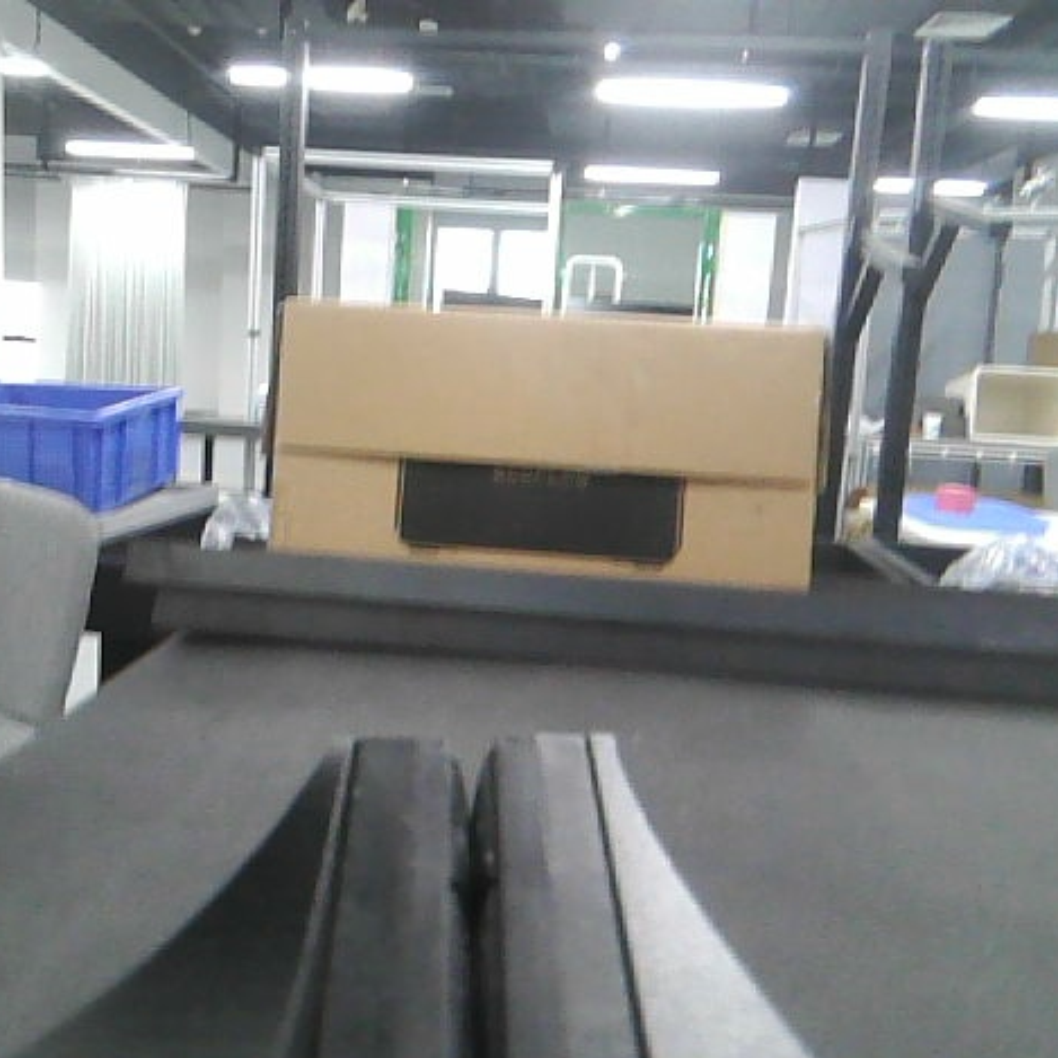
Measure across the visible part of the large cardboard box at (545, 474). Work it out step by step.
Physical span: about 21.4 cm
Endpoints: (539, 570), (555, 318)
Span in the image = sqrt((555 - 539)^2 + (570 - 318)^2) = 253 px
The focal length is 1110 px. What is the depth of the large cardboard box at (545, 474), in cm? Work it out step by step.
Distance = focal length * physical span / span in the image = 1110 * 21.4 / 253 = 93.9 cm
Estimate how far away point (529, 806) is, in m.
0.096
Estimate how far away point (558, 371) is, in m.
0.905
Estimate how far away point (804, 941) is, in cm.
50.9
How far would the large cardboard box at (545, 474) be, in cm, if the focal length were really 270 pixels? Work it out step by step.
Distance = focal length * physical span / span in the image = 270 * 21.4 / 253 = 22.8 cm
